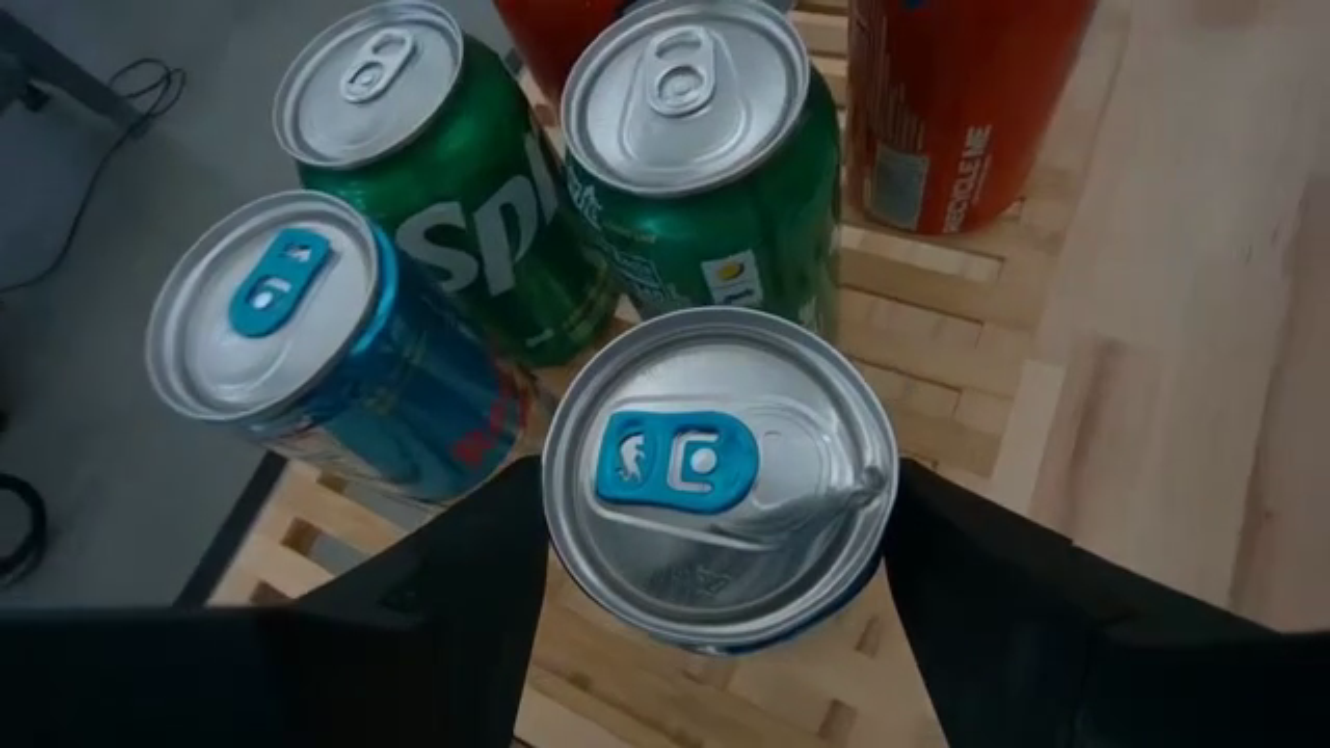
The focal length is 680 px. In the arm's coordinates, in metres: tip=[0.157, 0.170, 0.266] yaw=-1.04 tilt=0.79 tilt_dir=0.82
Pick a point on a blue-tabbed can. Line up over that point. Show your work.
Blue-tabbed can: at (717, 474)
Going straight down, the gripper lands at: (731, 497)
Gap right in the picture ≈ 0.002 m
Gap up in the picture ≈ 0.000 m
Picture right, in the arm's axes = (cos(yaw), sin(yaw)) = (cos(-1.04), sin(-1.04)) = (0.506, -0.862)
Picture up, in the arm's axes = (-sin(yaw), cos(yaw)) = (0.862, 0.506)
Move = gap right × picture right + gap up × picture up = 0.002 × (0.506, -0.862) + 0.000 × (0.862, 0.506) = (0.001, -0.002) m
Goal = tip + move = (0.157, 0.170) + (0.001, -0.002) = (0.158, 0.168) m
Distance to move = √(0.001² + (-0.002)²) = 0.002 m
Lined up to begin with (within 0.02 m)? 0.002 < 0.02, so yes
